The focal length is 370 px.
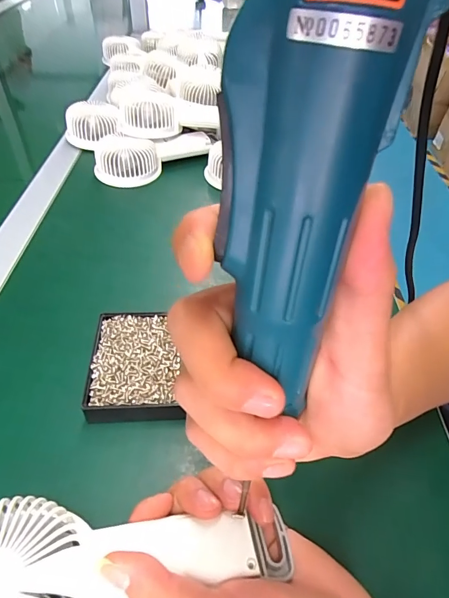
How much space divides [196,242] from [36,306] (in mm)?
296

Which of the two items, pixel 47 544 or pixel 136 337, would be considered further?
pixel 136 337

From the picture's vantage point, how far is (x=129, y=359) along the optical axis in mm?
289

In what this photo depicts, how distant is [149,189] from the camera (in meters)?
0.488

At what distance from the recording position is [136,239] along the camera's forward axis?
1.359ft

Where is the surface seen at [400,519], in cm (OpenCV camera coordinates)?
(12.0, 15.0, 25.0)

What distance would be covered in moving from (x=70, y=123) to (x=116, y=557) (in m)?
0.546

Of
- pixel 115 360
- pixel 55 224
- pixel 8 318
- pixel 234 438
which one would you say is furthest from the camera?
pixel 55 224

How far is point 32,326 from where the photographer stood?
0.340m

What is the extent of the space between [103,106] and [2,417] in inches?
18.03

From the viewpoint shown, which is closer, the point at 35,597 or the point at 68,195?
the point at 35,597

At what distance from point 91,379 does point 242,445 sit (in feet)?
0.608

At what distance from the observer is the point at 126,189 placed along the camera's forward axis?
0.483m

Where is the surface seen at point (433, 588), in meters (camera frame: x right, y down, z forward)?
(0.127, 0.176, 0.223)

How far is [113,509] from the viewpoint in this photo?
0.246 m

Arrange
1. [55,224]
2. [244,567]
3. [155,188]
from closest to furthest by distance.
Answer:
[244,567]
[55,224]
[155,188]

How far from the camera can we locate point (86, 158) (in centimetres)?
52.8

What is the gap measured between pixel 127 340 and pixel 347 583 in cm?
21.4

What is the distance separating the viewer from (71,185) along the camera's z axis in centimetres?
48.5

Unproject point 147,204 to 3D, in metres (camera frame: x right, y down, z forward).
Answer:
(-0.100, -0.122, 0.469)

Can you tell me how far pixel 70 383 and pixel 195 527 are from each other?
168mm

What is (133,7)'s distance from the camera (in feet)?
3.576

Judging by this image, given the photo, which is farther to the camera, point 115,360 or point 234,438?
point 115,360
